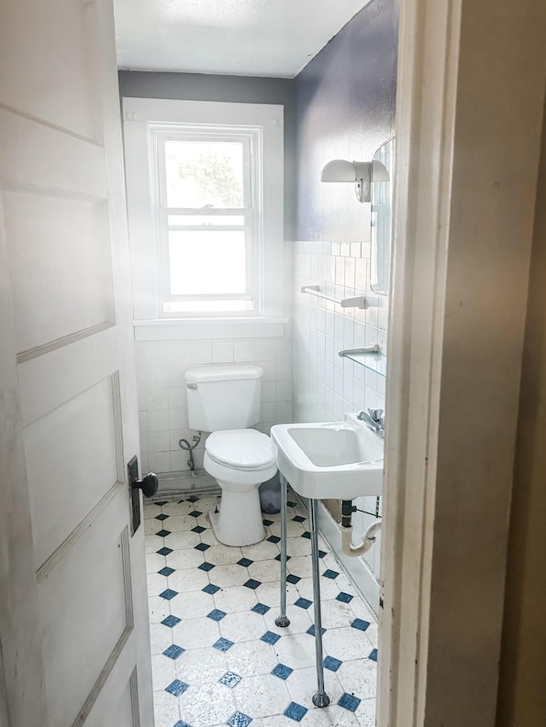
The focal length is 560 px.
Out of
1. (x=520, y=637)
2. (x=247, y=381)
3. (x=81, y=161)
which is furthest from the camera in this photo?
(x=247, y=381)

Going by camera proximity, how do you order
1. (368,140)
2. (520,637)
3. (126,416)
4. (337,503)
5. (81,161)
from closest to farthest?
(520,637) < (81,161) < (126,416) < (368,140) < (337,503)

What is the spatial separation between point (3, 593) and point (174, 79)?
286 cm

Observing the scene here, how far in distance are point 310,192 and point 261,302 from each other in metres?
0.72

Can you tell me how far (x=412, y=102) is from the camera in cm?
59

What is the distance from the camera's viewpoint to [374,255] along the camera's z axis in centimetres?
204

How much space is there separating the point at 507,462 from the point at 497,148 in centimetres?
33

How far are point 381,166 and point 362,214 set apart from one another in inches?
11.1

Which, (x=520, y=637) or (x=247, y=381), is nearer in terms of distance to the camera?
(x=520, y=637)

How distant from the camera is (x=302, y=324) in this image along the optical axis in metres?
3.08

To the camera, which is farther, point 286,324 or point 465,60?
point 286,324

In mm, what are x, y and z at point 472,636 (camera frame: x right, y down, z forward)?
(232, 319, 658)

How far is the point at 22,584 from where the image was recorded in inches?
28.9

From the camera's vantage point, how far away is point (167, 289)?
127 inches

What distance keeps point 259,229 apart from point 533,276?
273 cm

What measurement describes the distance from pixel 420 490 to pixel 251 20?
220 centimetres

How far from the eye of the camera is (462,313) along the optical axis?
58 centimetres

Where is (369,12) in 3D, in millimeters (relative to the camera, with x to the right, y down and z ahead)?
(349, -1272, 2002)

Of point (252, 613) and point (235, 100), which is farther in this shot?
point (235, 100)

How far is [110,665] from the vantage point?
107cm

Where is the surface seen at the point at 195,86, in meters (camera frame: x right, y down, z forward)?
(-0.41, -1.47, 2.94)

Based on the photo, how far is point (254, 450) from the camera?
2771mm

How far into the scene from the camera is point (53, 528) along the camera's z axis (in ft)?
2.80
